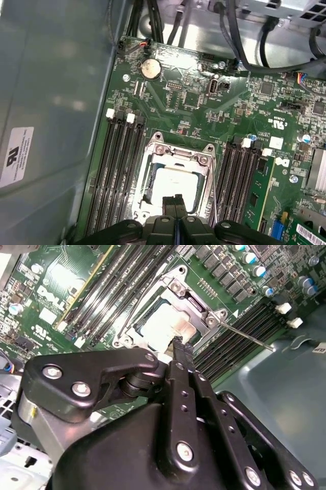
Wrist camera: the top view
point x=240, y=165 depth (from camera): 21 cm.
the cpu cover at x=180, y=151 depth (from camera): 21 cm.
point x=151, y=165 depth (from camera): 21 cm.
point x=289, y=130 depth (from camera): 21 cm.
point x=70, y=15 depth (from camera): 12 cm.
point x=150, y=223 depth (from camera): 11 cm.
